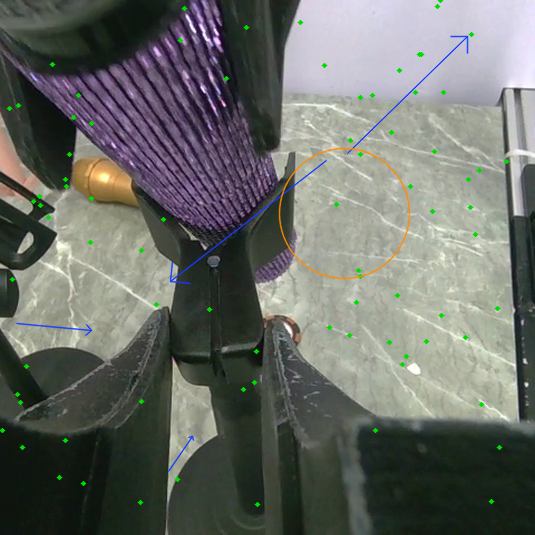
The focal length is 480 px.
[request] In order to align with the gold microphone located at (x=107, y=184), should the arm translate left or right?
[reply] Left.
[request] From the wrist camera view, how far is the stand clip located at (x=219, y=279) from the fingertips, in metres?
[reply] Distance is 0.015 metres.
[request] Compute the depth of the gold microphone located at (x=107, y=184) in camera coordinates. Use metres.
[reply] It's roughly 0.519 metres from the lens.
